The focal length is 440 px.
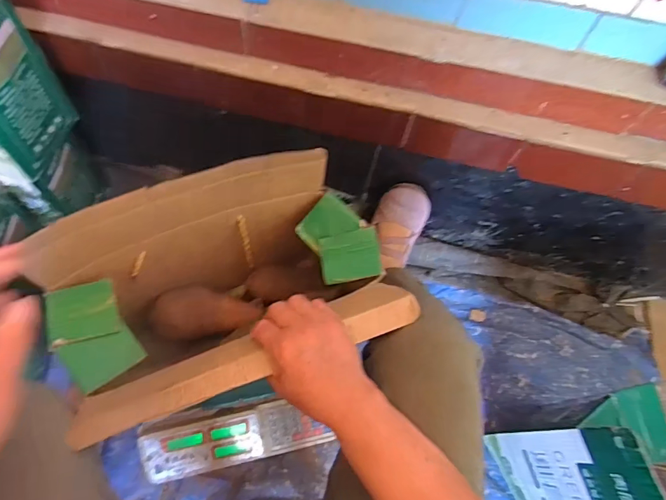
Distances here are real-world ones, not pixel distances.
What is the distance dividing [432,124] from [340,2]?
11.17 inches

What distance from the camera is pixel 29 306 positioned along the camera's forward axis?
27.3 cm

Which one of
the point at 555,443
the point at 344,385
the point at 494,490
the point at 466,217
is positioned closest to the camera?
the point at 344,385

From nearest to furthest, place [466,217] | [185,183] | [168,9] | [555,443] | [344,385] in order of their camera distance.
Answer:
[344,385], [185,183], [168,9], [555,443], [466,217]

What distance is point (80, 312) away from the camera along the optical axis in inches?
19.09

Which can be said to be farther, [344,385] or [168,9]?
[168,9]

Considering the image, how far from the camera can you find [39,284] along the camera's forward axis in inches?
18.30

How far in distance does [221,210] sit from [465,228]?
1.727ft

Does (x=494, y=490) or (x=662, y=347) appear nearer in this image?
(x=494, y=490)

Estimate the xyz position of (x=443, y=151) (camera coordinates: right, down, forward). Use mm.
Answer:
(193, -173, 792)

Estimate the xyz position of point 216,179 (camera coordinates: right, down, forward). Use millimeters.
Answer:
(-128, -78, 477)

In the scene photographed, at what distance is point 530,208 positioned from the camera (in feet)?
2.506

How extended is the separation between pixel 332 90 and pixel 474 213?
1.327 ft

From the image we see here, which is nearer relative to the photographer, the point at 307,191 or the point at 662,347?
the point at 307,191

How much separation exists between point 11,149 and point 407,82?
52.5 centimetres

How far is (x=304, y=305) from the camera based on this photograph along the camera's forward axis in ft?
1.433

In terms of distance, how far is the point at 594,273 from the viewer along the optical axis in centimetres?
90.7

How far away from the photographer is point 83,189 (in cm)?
80.3

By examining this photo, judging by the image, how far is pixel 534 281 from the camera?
90.9cm

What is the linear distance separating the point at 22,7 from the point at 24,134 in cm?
15.9

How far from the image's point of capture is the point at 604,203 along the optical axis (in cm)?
71.0

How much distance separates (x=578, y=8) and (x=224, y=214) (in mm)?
458

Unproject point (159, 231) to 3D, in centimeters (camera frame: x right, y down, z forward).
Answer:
(-21.1, -2.2, 52.3)
